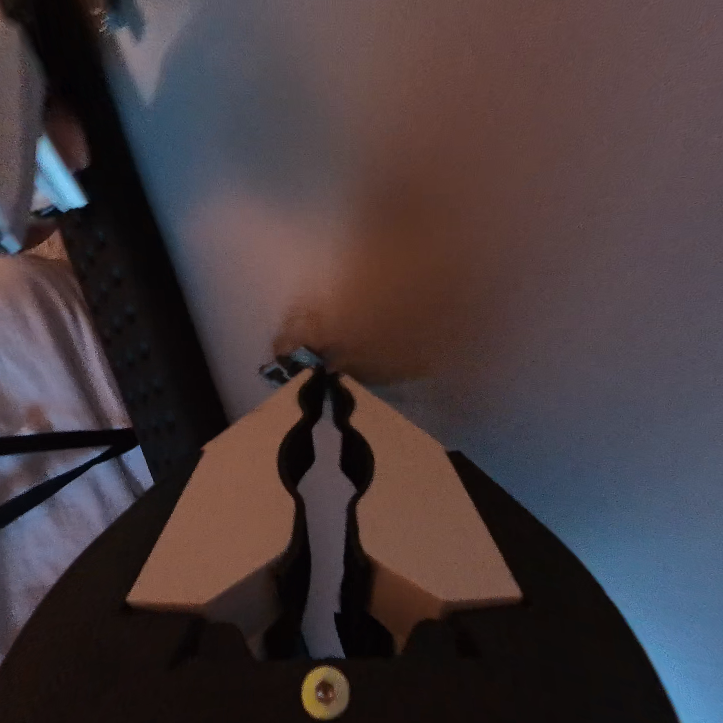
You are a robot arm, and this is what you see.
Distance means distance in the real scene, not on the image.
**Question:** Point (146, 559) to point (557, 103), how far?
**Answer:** 0.121 m

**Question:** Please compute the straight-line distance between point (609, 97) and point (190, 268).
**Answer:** 0.181 m

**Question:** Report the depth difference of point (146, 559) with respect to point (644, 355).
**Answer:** -0.029 m

